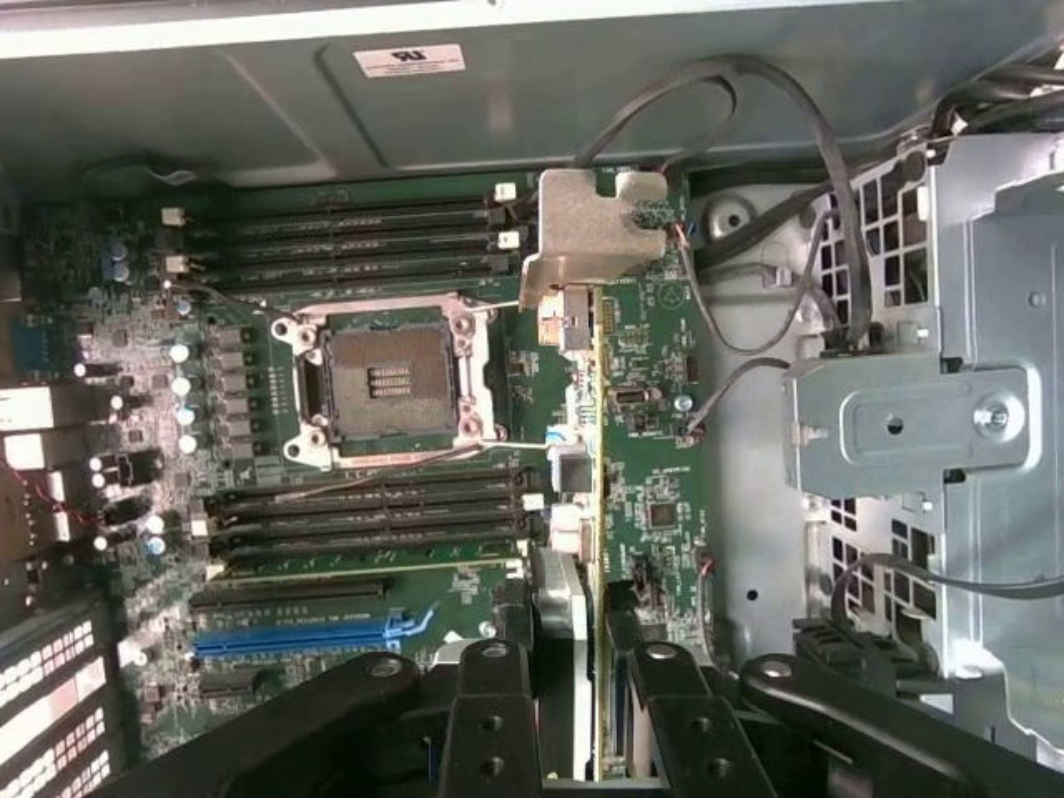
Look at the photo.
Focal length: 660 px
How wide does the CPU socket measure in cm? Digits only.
8.6
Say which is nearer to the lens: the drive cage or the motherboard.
drive cage
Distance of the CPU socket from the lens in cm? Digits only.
29.9
